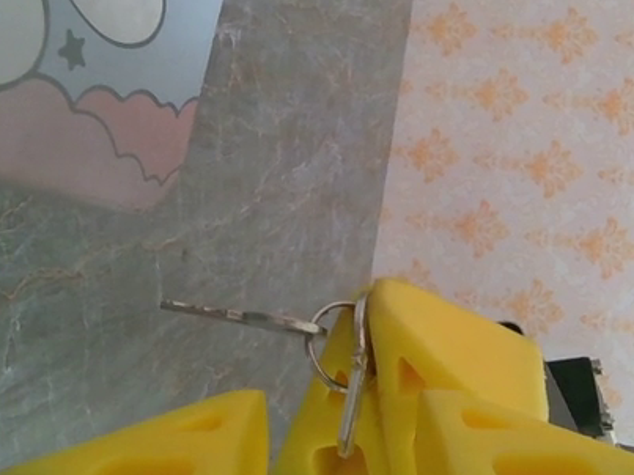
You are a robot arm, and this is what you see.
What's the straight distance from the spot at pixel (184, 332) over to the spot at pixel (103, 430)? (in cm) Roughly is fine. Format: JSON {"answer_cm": 6}
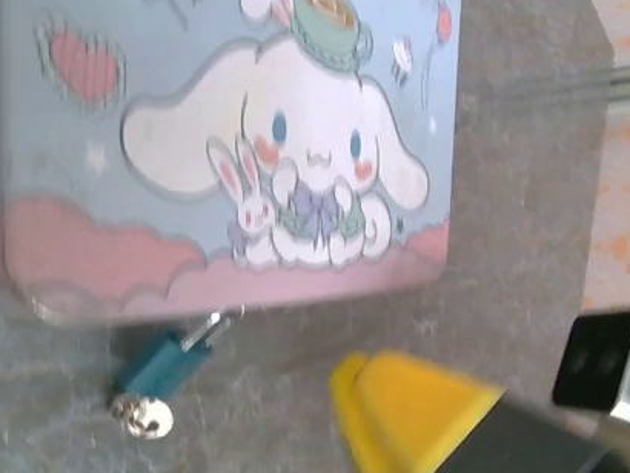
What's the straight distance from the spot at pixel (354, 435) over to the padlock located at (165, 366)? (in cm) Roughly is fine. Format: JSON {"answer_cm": 7}
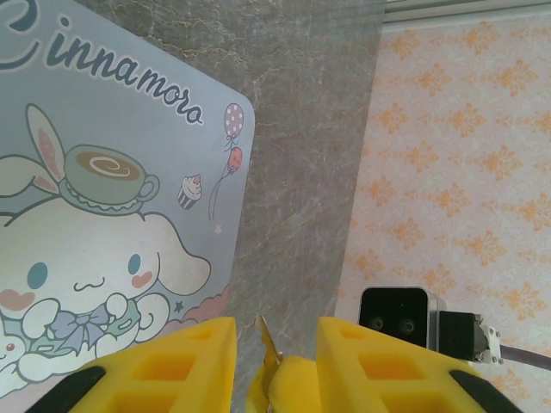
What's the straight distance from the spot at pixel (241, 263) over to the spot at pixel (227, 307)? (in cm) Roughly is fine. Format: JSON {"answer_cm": 4}
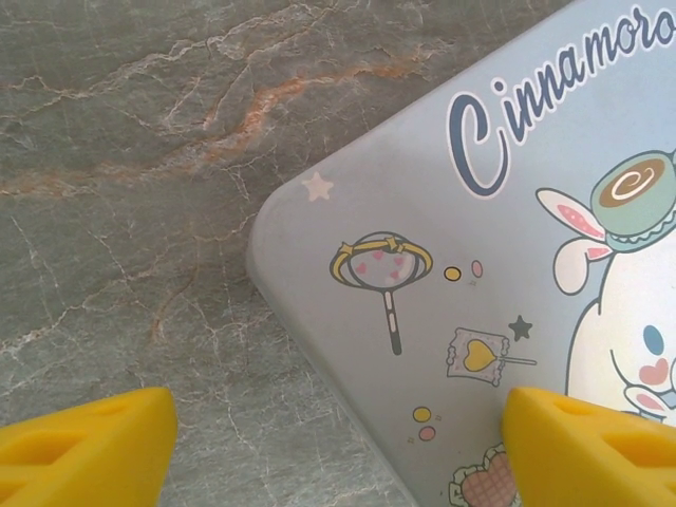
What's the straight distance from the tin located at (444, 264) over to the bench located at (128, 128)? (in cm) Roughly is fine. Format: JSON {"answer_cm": 12}
